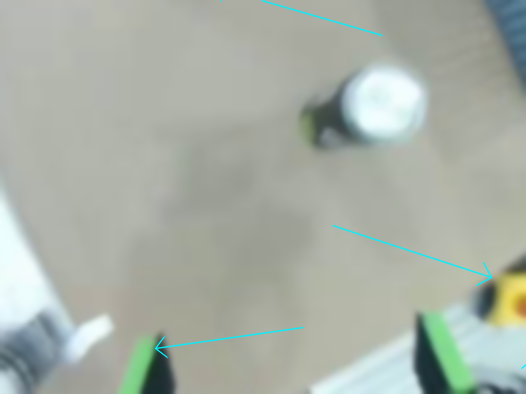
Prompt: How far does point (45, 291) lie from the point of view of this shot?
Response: 37.5cm

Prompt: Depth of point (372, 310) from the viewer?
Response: 43.6cm

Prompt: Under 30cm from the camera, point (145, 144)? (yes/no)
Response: No

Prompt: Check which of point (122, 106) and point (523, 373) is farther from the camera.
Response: Point (523, 373)

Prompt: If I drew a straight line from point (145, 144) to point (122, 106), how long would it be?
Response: 4.1cm

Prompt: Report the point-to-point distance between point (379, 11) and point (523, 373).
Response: 63.0cm

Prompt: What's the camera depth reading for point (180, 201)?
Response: 39.8cm

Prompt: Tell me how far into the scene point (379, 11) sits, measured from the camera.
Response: 41.7cm

